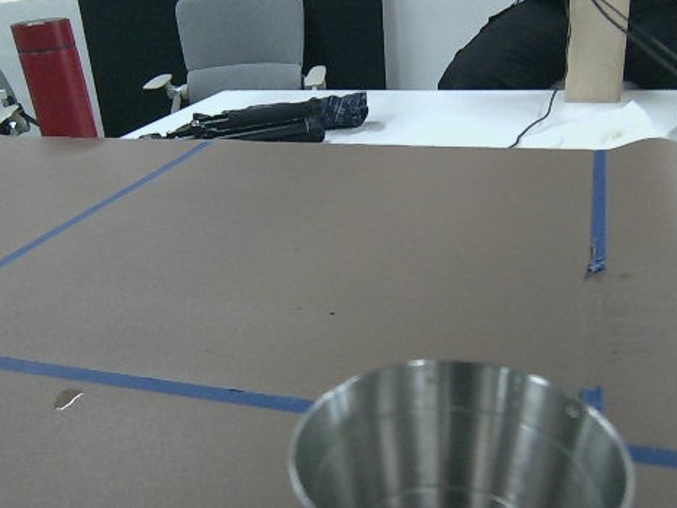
Query: Looking at this photo, what's the depth of the point at column 79, row 251, in centimetres? Return JSON.
Result: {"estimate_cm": 50.6}
Query: Looking at this photo, what's the depth of the point at column 505, row 95, in centimetres? Return JSON.
Result: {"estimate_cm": 124.2}
Query: Looking at this photo, what's the depth of the point at column 50, row 169, in centimetres? Return JSON.
Result: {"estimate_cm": 70.0}
Query: Looking at this photo, what's the depth of the point at column 58, row 260, in centimetres? Return JSON.
Result: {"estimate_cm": 49.3}
Query: Looking at this photo, what's the depth of the point at column 229, row 434, in centimetres? Return JSON.
Result: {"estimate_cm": 30.2}
Query: Looking at this photo, what's the depth of the point at column 654, row 460, in centimetres? Return JSON.
Result: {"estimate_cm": 25.9}
